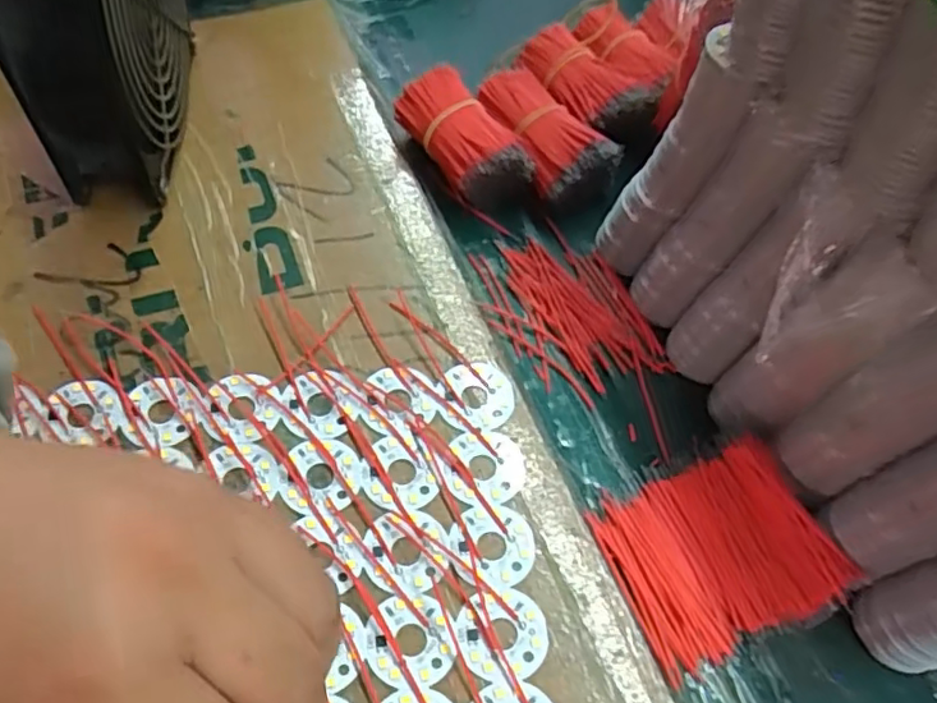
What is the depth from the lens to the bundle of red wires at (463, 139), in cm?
33.7
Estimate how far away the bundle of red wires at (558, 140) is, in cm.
34.1
